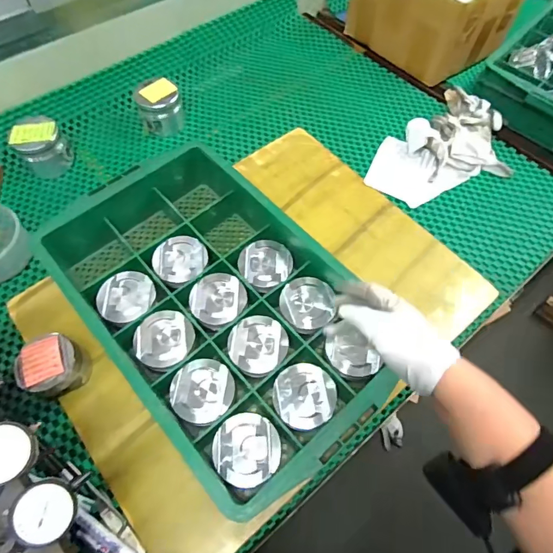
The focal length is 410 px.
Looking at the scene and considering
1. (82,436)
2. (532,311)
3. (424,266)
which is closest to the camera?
(82,436)

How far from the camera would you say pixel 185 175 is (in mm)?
741

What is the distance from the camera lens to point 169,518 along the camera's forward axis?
1.757 feet

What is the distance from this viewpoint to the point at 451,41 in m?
0.910

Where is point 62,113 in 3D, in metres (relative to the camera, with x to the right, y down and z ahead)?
(-0.440, -0.336, 0.854)

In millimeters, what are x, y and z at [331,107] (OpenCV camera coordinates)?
(128, -391, 958)

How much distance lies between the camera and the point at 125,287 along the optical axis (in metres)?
0.624

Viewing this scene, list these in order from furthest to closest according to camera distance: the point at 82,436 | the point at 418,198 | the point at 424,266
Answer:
the point at 418,198 > the point at 424,266 > the point at 82,436

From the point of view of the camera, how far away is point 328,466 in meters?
0.566

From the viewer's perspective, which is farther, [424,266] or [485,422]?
[424,266]

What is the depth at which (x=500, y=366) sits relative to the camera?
1.720 m

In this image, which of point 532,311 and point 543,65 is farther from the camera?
point 532,311

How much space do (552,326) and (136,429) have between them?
154.5 cm

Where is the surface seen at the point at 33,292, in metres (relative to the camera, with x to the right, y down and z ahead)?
(-0.399, 0.026, 0.680)

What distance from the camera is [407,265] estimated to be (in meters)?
0.734

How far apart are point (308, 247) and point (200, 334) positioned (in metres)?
0.205

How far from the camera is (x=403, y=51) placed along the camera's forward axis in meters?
1.001

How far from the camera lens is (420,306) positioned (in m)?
0.688

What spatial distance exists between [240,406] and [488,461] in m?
0.297

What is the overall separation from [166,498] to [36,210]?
0.578m

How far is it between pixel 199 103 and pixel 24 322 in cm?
58.2

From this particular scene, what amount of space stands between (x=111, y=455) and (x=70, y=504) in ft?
0.594

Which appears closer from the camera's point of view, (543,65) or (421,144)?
(421,144)
